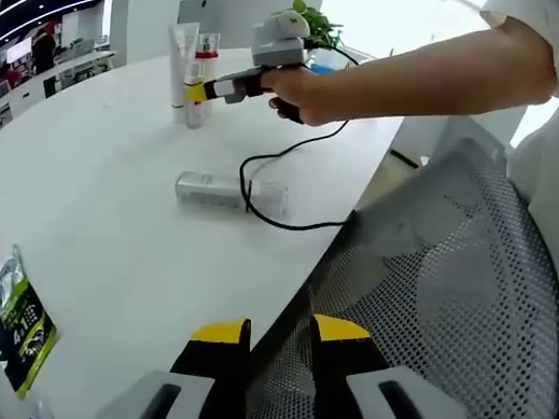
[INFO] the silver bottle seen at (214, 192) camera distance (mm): 238
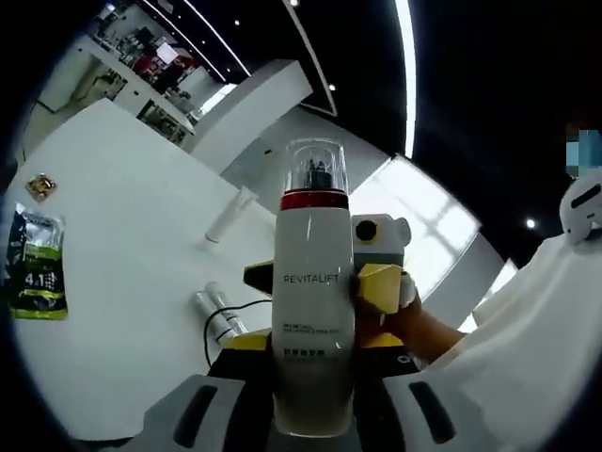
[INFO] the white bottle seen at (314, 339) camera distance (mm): 79
